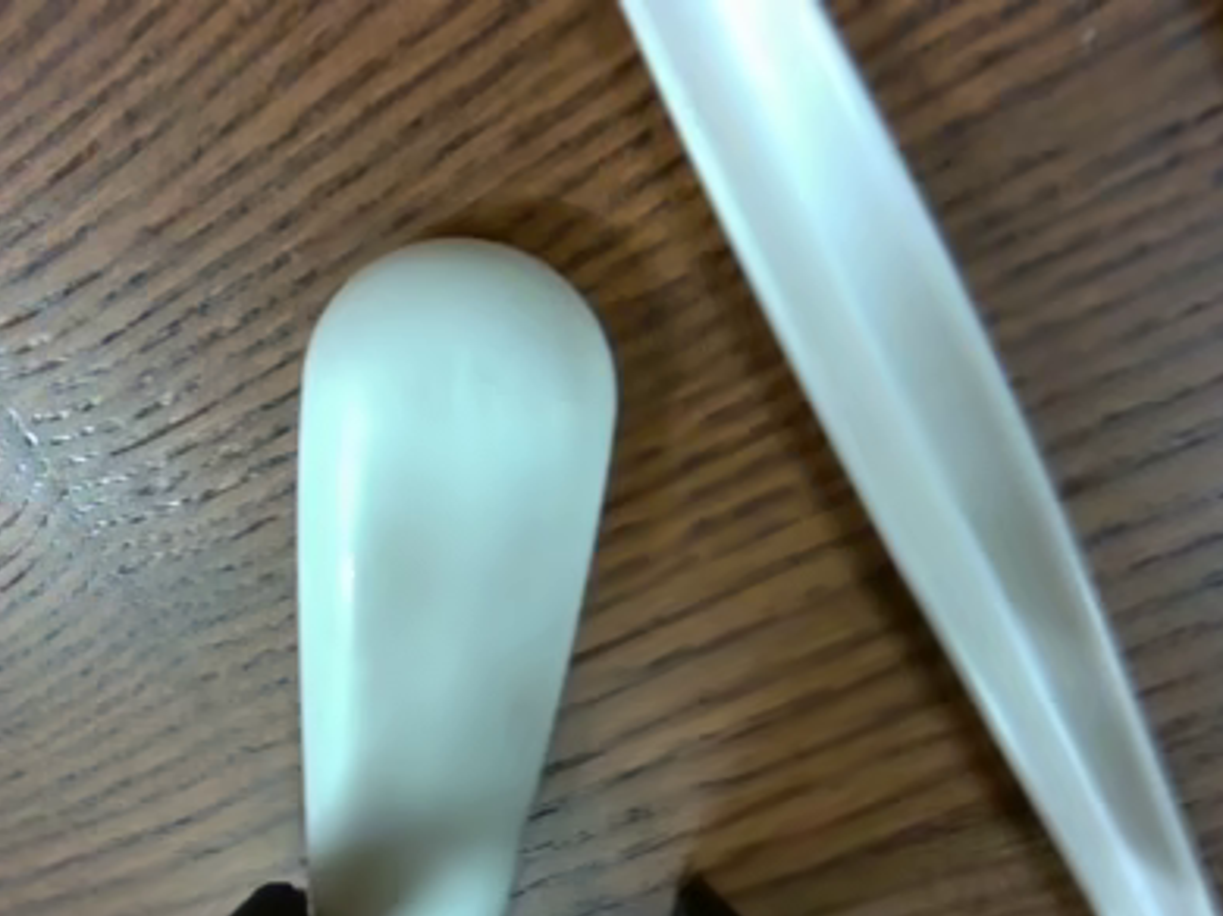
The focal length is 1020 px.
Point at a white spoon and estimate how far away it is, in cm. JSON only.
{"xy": [459, 387], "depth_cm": 7.1}
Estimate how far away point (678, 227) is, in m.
0.071
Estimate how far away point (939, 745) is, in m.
0.084
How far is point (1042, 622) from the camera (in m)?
0.077
